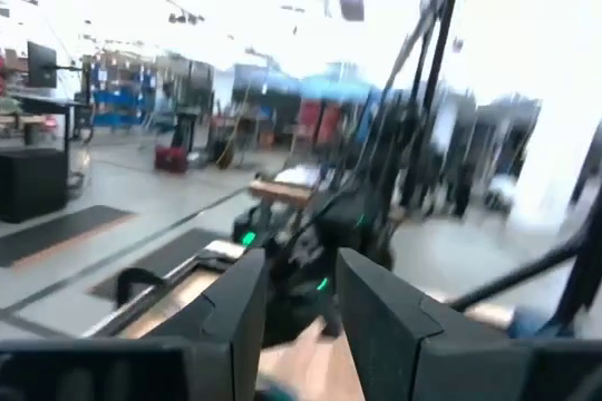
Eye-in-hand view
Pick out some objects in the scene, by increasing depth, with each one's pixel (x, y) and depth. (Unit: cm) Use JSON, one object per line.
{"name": "black floor mat", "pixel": [186, 245], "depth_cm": 310.0}
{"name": "black monitor", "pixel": [41, 60], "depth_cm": 377.0}
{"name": "red box", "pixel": [171, 159], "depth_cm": 534.9}
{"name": "blue storage shelf", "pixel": [120, 84], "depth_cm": 546.3}

